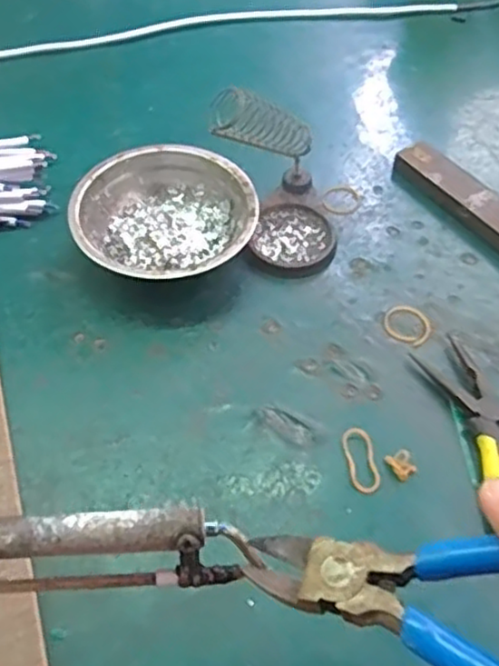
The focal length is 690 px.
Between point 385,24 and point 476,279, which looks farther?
point 385,24

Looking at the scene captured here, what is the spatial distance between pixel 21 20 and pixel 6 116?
0.156 meters

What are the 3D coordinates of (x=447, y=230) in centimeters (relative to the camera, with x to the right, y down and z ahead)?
(14.5, -7.5, 50.9)

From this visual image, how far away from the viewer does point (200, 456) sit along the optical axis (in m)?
0.407

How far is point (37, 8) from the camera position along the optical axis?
0.678 metres

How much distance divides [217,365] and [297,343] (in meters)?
0.054

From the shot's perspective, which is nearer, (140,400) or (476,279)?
(140,400)

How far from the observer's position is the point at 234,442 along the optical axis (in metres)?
0.412

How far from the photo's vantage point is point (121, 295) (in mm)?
465

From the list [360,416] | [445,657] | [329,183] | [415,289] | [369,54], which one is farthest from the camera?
[369,54]

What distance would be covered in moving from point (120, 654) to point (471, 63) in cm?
55.6

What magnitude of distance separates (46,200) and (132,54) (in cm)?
19.0

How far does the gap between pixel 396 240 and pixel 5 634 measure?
0.348m

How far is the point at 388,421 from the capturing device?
1.374 ft

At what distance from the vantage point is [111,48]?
617 millimetres

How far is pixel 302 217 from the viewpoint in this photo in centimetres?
50.8

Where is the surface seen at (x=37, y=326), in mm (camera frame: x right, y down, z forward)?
(-140, -4, 452)

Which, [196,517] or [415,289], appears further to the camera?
[415,289]

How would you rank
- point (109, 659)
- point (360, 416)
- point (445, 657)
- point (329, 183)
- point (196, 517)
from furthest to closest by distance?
point (329, 183), point (360, 416), point (109, 659), point (196, 517), point (445, 657)

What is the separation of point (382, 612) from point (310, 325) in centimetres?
27.8

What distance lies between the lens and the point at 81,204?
471 mm

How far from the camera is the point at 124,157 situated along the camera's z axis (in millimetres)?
491

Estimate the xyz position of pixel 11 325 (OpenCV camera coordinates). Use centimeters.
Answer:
(-15.8, -0.5, 45.2)
